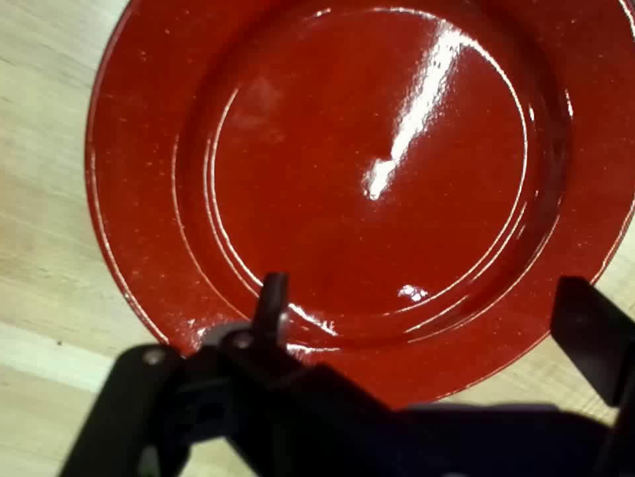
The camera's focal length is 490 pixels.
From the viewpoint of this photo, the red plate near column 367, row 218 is 9 in away.
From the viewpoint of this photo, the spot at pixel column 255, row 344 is 4 in away.
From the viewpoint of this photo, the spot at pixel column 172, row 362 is 4 in away.
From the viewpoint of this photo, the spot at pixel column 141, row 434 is 3 in away.
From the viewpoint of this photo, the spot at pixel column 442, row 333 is 10 in away.
